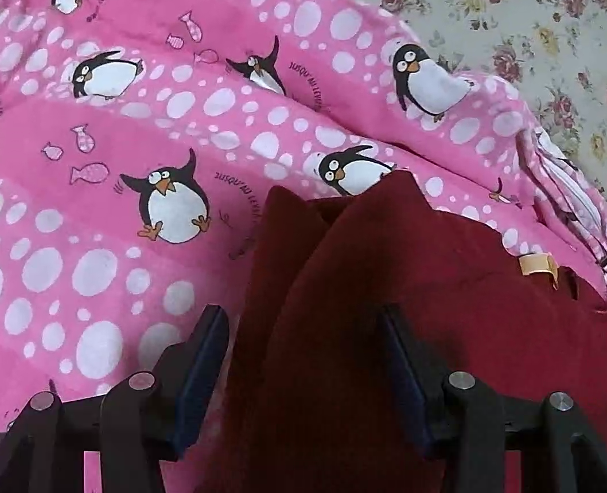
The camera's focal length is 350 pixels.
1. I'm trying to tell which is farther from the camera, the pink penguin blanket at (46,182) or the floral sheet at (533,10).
The floral sheet.
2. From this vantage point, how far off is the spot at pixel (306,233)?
Approximately 14.8 cm.
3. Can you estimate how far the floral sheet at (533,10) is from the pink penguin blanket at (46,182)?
Approximately 35.6 cm.
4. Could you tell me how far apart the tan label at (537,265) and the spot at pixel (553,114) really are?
Approximately 12.1 cm.
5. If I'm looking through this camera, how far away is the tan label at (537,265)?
Approximately 22.2 cm.
